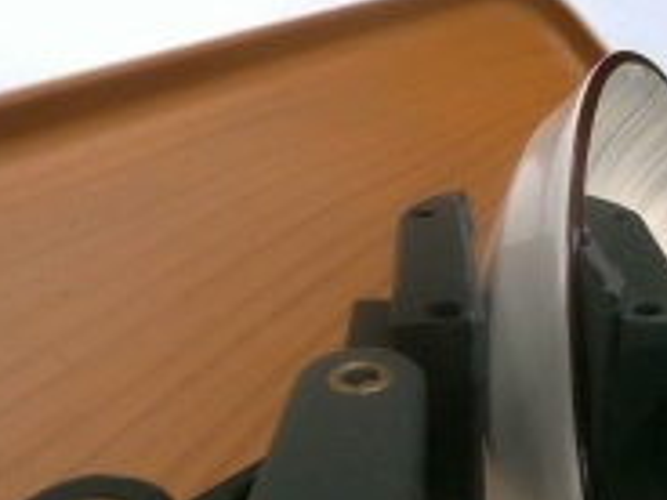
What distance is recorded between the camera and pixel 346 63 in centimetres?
25.3

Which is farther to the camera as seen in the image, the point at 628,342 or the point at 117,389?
the point at 117,389

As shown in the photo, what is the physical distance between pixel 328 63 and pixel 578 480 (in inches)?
7.49

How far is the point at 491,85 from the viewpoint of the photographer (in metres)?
0.28

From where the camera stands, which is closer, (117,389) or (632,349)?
(632,349)

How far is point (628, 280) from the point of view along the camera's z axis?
0.09 metres

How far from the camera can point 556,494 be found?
8.1cm

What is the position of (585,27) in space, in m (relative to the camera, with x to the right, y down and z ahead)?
(0.106, -0.094, 0.322)

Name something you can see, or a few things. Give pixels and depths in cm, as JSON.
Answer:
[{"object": "plate", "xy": [545, 393], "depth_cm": 8.6}, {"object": "tray", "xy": [56, 266], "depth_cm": 17.7}]

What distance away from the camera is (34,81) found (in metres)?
0.20

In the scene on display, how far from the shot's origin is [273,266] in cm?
20.2

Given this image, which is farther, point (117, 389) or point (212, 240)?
point (212, 240)

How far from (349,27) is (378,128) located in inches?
1.44

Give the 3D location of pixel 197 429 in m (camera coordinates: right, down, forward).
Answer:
(-0.028, 0.038, 0.171)

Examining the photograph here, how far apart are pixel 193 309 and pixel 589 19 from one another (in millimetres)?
254

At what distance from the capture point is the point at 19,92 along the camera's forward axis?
0.18 meters

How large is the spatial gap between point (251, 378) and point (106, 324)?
3.3 cm

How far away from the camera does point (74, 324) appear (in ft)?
0.56
